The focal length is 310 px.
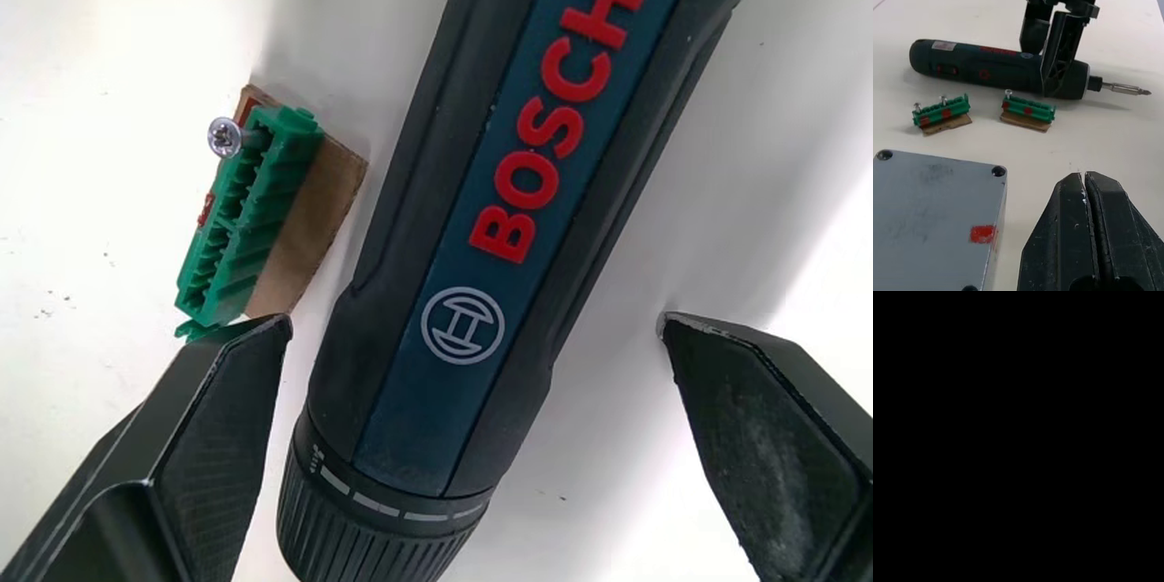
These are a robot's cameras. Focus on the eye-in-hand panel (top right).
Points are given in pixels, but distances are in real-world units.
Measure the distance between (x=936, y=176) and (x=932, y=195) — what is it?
12mm

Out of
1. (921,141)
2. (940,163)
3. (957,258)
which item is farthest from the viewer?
(921,141)

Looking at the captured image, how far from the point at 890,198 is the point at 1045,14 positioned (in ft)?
0.691

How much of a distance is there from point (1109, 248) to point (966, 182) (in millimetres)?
115

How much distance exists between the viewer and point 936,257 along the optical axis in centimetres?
13.4

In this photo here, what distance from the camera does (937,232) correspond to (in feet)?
0.471

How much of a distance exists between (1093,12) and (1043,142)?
0.369 feet

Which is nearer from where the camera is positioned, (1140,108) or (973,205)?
(973,205)

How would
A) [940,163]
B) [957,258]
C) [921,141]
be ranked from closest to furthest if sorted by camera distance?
[957,258] < [940,163] < [921,141]

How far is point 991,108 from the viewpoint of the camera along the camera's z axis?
0.295 meters

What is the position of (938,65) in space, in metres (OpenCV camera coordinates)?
(-0.073, -0.073, 0.294)

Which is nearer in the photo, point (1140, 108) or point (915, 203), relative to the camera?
point (915, 203)

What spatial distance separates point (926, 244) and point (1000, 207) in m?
0.039

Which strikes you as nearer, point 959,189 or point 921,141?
point 959,189

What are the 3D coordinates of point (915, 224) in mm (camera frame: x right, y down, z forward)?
(-47, 37, 145)

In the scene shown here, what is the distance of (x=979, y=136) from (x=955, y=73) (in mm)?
70

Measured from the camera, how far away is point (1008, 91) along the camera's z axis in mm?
271

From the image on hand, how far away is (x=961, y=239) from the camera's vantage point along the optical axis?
141 mm

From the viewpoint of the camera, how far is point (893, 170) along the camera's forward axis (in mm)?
164

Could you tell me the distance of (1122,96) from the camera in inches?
13.01

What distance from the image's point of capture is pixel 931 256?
0.442 feet

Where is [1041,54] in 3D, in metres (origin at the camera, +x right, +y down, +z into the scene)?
(0.022, -0.085, 0.294)

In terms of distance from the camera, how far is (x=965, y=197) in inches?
6.23
